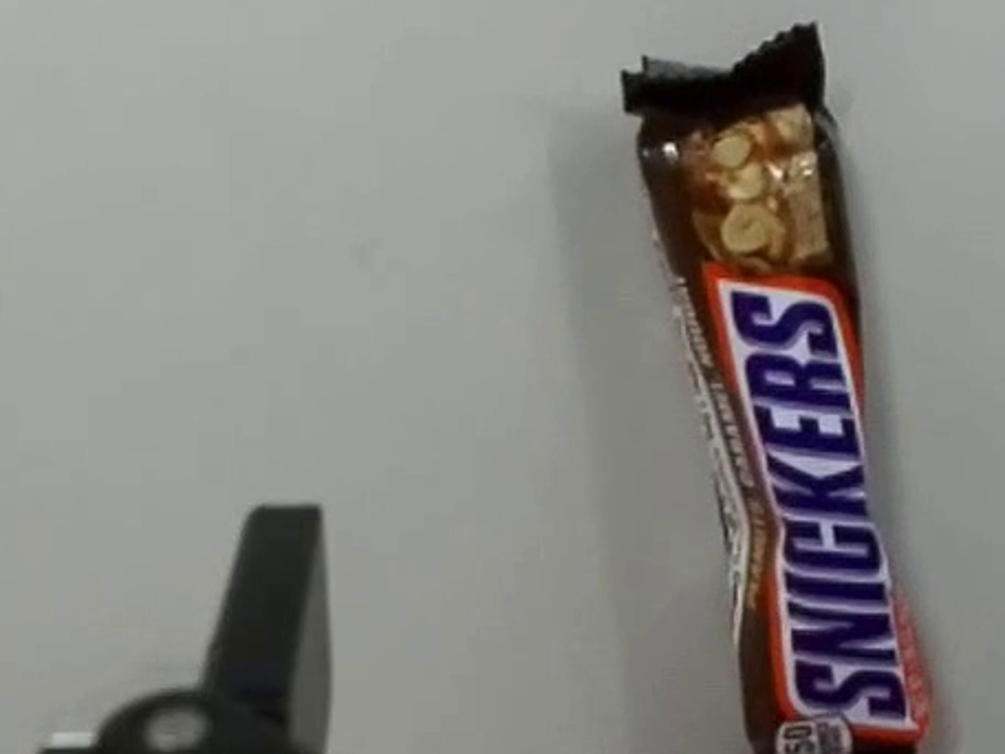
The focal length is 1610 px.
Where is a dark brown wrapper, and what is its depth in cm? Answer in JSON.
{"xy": [739, 157], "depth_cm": 25.5}
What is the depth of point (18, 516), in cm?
28.0
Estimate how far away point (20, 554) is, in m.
0.281
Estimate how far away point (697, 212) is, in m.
0.257
